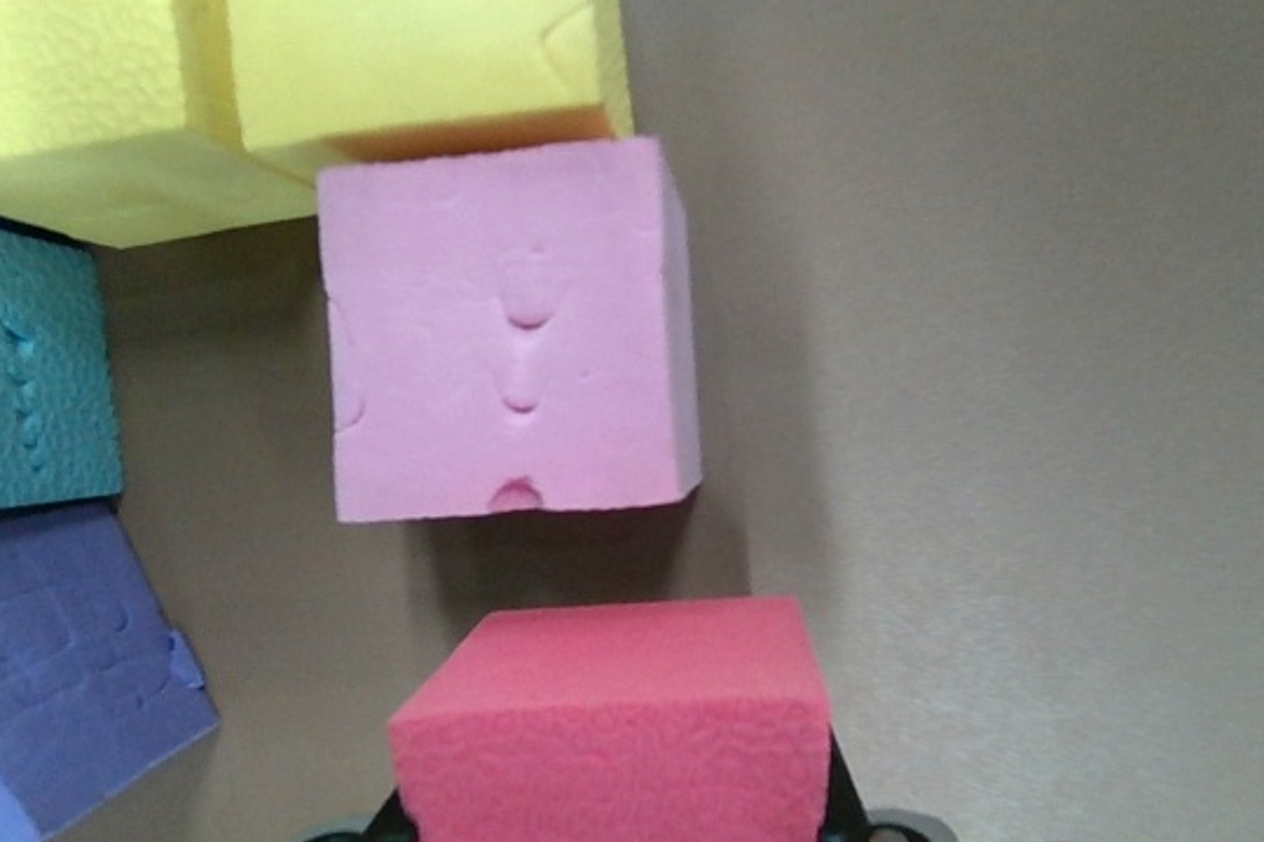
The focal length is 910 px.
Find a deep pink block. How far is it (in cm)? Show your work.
Location: (609, 768)
Opposite edges: (401, 791), (825, 791)
Span in the image = 825 − 401 = 424 px
Actual span ≈ 5.5 cm
Distance = focal length × actual span / span in the image = 910 × 5.5 / 424 = 11.8 cm
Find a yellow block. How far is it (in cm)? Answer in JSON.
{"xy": [422, 8], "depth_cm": 15.1}
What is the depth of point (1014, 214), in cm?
20.6
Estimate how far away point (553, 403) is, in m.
0.150
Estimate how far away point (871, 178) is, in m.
0.207
